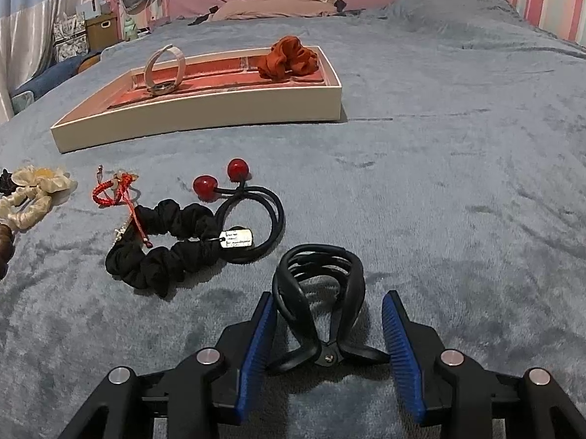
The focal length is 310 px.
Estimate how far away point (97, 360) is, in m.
0.099
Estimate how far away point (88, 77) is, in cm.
55.5
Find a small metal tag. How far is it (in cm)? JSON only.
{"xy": [238, 236], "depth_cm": 14.9}
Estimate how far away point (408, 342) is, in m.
0.084
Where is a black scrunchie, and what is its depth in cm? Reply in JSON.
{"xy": [163, 252], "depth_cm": 12.9}
